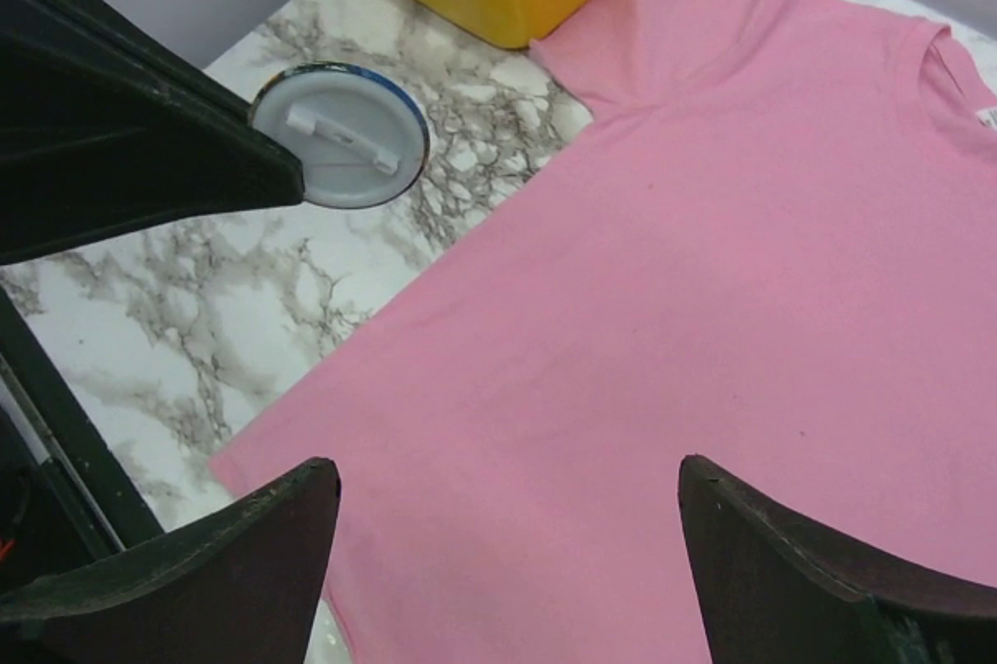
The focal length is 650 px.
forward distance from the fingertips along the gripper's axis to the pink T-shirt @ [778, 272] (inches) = 10.7
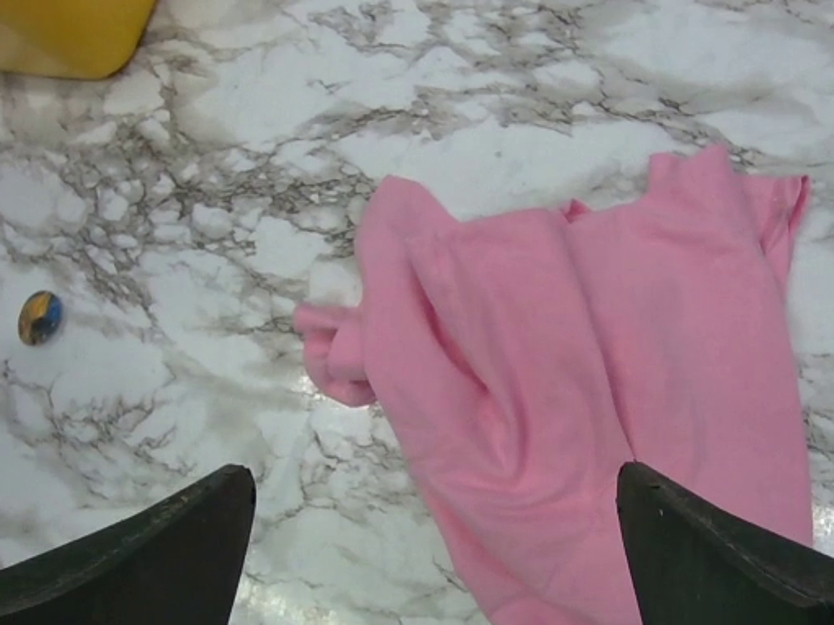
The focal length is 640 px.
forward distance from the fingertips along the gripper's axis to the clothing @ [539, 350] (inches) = 5.9
